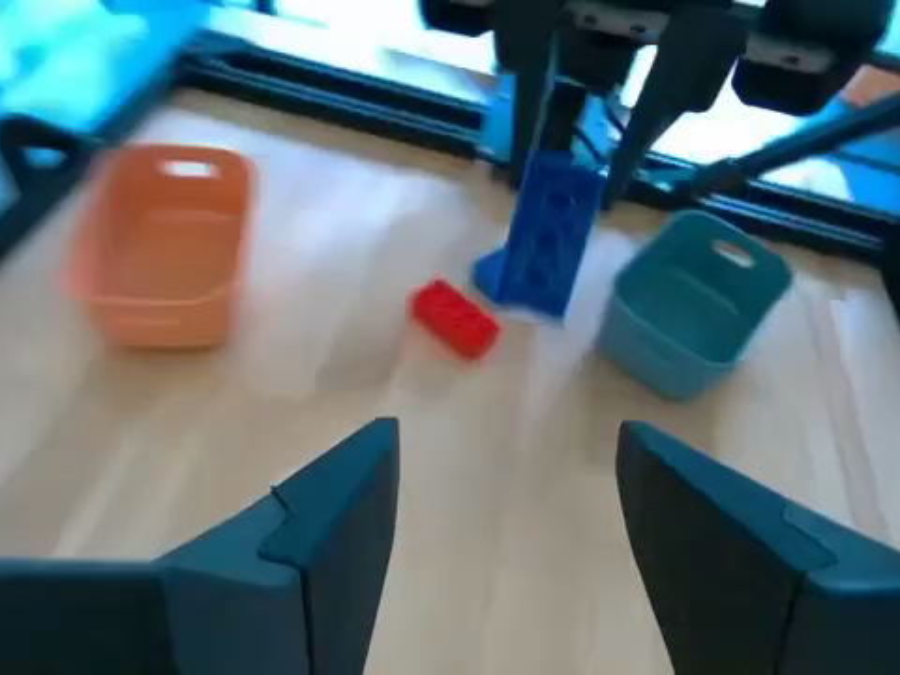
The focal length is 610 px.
In this shot, which object is closer to the gripper's fingertips, the orange tray at x=156, y=272 or the red block at x=447, y=312? red block
Is the claw hovering to the right of the blue block at x=522, y=274? no
Does the blue block at x=522, y=274 lie closer to the camera than the orange tray at x=156, y=272, or farther from it? closer
